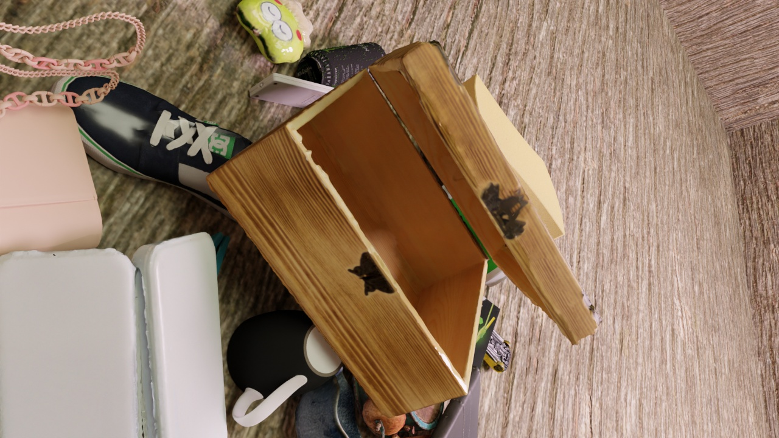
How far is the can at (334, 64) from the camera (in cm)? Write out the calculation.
Edges: (295, 68), (385, 54)
Real size ≈ 11.8 cm
Apparent size = √((385 - 295)² + (68 - 54)²) = 91 px
Focal length ≈ 560 px
Distance = focal length × real size / apparent size = 560 × 11.8 / 91 = 72.6 cm
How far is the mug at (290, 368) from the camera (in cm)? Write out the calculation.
Edges: (232, 417), (337, 354)
Real size ≈ 11.5 cm
Apparent size = √((337 - 232)² + (417 - 354)²) = 122 px
Distance = focal length × real size / apparent size = 560 × 11.5 / 122 = 52.8 cm
